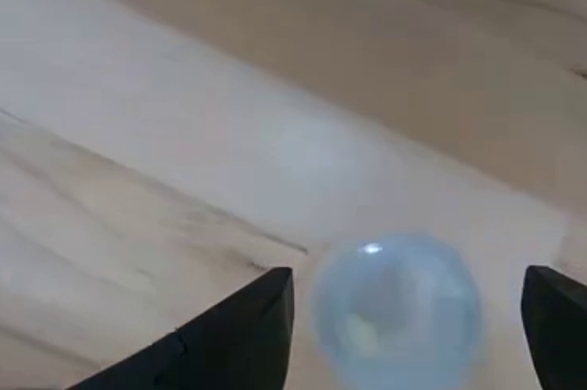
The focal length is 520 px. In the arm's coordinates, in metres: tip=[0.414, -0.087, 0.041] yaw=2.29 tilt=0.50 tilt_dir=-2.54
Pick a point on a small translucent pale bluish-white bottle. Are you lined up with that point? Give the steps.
Small translucent pale bluish-white bottle: at (397, 309)
Spot straight below the gripper: (386, 284)
Gap right in the picture ~ 0.003 m
Gap up in the picture ~ -0.008 m
Picture right, in the arm's axes = (cos(yaw), sin(yaw)) = (cos(2.29), sin(2.29)) = (-0.659, 0.752)
Picture up, in the arm's axes = (-sin(yaw), cos(yaw)) = (-0.752, -0.659)
Move = gap right * picture right + gap up * picture up = 0.003 * (-0.659, 0.752) + (-0.008) * (-0.752, -0.659) = (0.004, 0.008) m
New position = tip + move = (0.414, -0.087) + (0.004, 0.008) = (0.418, -0.079) m
Distance to move = sqrt(0.004**2 + 0.008**2) = 0.009 m
Lined up (within 0.02 m)? 0.009 < 0.02, so yes
